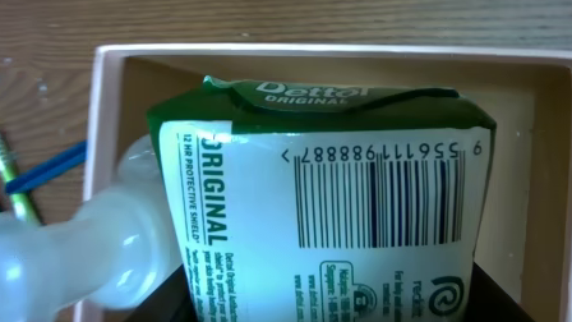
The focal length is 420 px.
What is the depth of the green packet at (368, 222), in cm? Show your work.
True span: about 4.7 cm
Edge pixels: (171, 213), (477, 228)
Span in the image = sqrt((477 - 171)^2 + (228 - 213)^2) = 306 px
Depth = focal length * true span / span in the image = 420 * 4.7 / 306 = 6.5 cm
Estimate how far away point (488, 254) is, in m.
0.217
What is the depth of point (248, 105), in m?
0.068
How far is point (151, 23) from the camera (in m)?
0.298
